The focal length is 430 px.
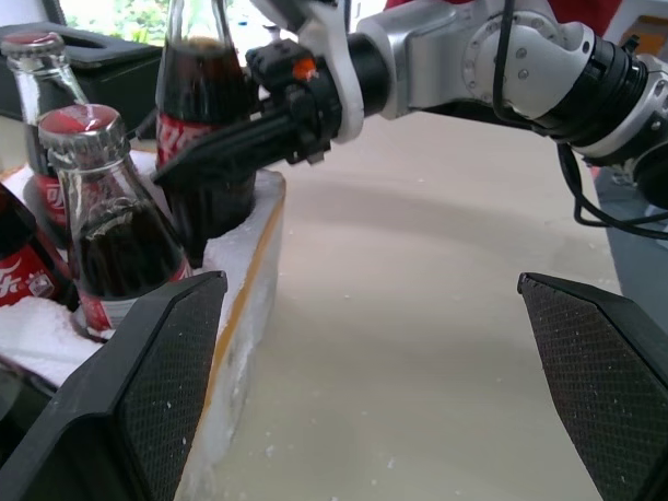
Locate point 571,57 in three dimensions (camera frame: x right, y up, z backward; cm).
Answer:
(13.0, 10.6, -23.4)

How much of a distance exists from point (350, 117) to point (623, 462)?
0.198m

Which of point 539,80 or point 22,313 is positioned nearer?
point 22,313

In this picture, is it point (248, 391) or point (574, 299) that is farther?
point (248, 391)

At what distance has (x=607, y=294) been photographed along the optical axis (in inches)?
3.09

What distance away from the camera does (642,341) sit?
0.065 meters

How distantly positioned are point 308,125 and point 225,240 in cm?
7.5

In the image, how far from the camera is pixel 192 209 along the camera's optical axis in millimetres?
232

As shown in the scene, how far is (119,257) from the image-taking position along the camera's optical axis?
0.177 meters

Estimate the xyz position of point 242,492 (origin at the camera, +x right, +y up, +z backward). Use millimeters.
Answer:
(-48, -128, -225)

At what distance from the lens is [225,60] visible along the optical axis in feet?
0.692

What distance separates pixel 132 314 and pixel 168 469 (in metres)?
0.026

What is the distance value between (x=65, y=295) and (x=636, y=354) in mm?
234

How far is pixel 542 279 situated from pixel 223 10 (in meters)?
0.194

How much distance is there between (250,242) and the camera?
22.7 centimetres

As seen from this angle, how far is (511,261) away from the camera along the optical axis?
38.8 cm

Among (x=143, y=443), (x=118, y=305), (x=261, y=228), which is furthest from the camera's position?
(x=261, y=228)

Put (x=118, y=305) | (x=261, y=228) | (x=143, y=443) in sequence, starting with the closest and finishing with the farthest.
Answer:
(x=143, y=443), (x=118, y=305), (x=261, y=228)

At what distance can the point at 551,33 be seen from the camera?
232 mm

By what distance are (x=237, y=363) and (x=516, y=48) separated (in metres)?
0.226

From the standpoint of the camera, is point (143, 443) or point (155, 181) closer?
point (143, 443)

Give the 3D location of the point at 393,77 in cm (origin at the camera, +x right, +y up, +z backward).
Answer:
(3.3, 9.8, -24.4)

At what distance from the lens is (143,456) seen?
61 millimetres
